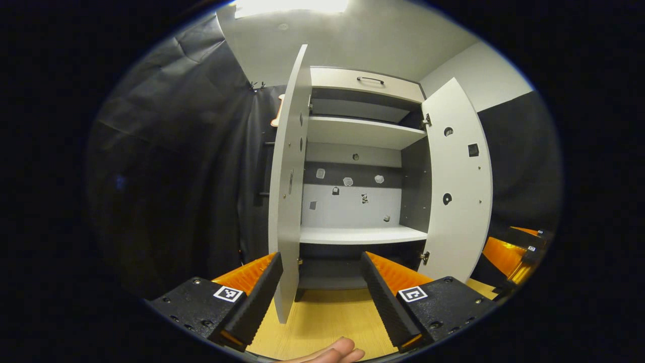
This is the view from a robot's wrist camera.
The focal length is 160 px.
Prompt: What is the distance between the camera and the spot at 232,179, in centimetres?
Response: 79.9 cm

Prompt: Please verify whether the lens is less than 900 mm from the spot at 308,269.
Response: yes

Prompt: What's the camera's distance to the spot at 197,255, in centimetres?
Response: 48.6 cm

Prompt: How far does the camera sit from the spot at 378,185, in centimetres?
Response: 73.4 cm

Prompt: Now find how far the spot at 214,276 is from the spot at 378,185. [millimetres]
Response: 993 mm

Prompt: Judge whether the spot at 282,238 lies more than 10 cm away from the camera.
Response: yes

